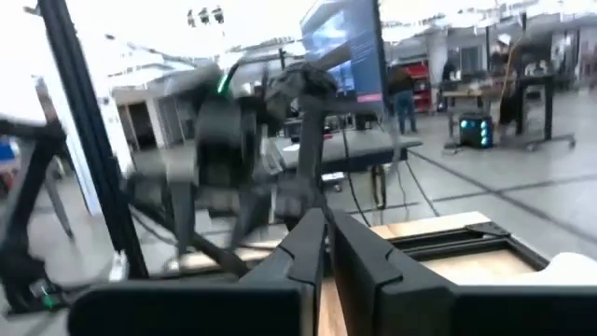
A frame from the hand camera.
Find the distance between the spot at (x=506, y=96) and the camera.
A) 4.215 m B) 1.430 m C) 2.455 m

A

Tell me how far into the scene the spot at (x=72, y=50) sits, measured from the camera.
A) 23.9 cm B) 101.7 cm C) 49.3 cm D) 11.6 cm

C

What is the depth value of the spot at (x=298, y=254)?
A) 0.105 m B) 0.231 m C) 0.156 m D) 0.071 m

D

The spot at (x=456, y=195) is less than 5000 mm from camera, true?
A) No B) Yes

B

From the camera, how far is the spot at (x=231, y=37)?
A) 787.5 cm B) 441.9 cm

B

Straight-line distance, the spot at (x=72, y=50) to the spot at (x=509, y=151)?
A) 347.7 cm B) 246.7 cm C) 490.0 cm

C

